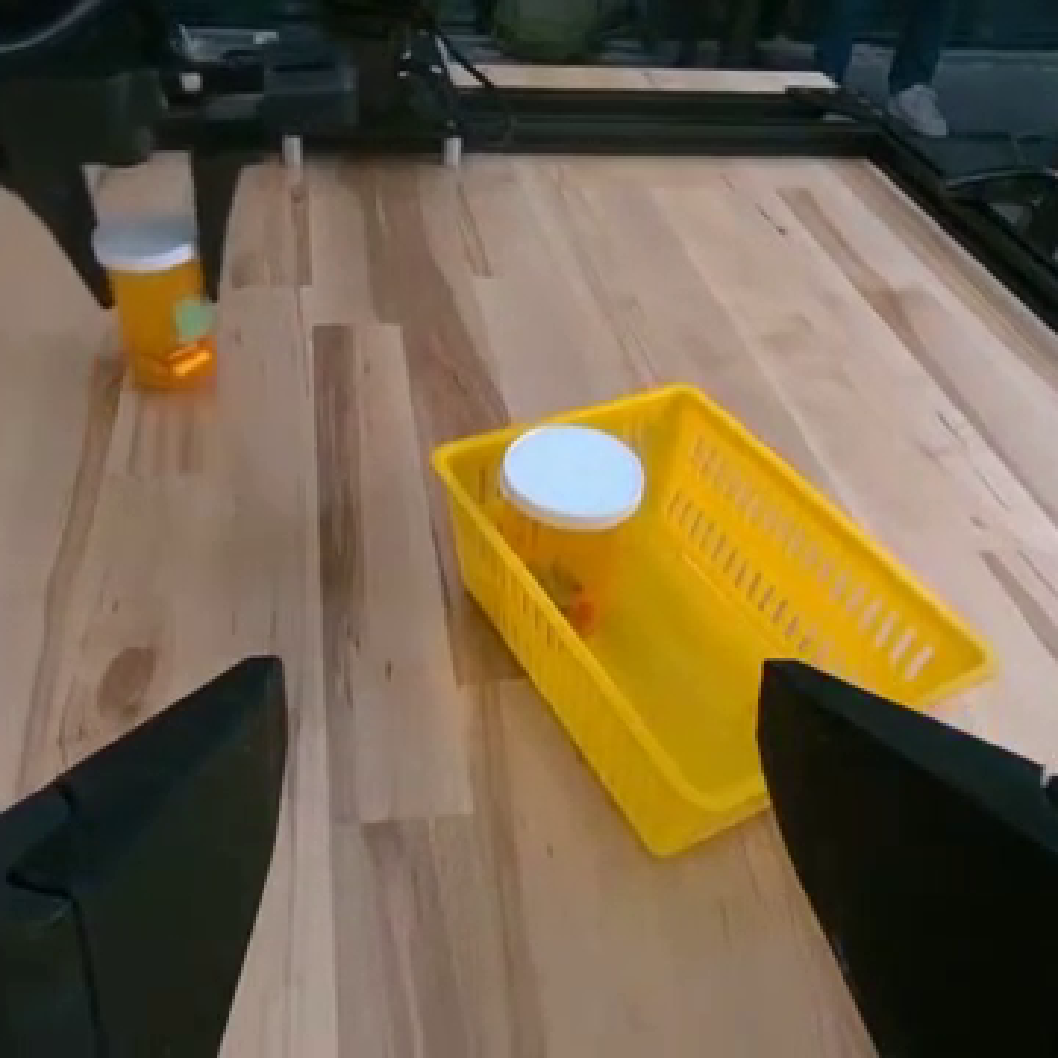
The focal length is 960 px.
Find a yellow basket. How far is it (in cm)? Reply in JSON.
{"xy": [759, 583], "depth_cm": 34.6}
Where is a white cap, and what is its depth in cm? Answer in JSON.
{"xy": [568, 468], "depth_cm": 30.3}
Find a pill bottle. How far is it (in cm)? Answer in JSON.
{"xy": [145, 245], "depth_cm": 38.7}
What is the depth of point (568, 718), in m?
0.303
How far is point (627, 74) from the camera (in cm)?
76.2
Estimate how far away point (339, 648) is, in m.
0.334
